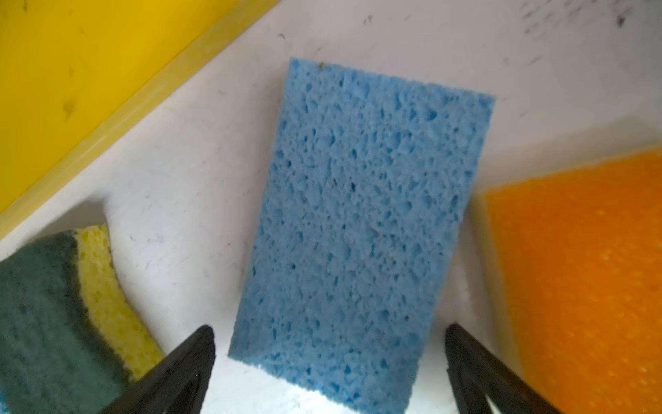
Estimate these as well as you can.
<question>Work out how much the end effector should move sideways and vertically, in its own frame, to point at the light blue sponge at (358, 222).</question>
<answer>right by 1.0 centimetres, up by 4.3 centimetres</answer>
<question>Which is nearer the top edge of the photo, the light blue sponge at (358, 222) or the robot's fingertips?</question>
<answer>the light blue sponge at (358, 222)</answer>
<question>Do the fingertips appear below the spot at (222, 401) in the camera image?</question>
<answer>no</answer>
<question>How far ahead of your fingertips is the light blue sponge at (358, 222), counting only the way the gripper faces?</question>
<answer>1.5 centimetres</answer>
